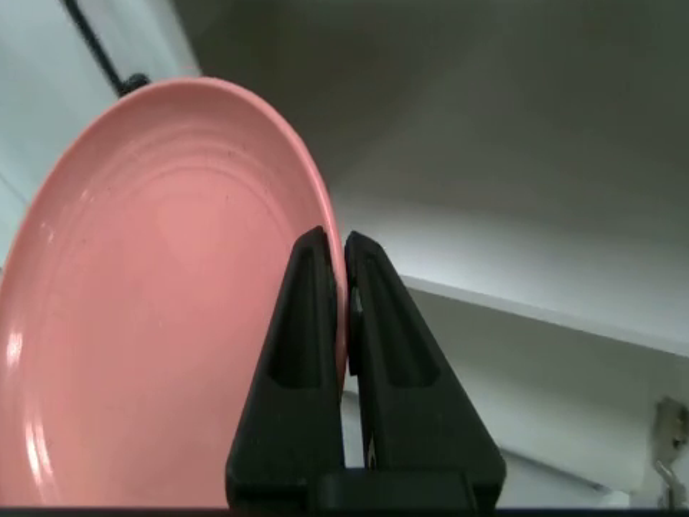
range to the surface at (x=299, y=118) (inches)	21.1
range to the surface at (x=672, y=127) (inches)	16.7
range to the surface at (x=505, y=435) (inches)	22.4
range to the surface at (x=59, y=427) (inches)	6.7
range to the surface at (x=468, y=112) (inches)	19.2
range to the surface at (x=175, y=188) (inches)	6.3
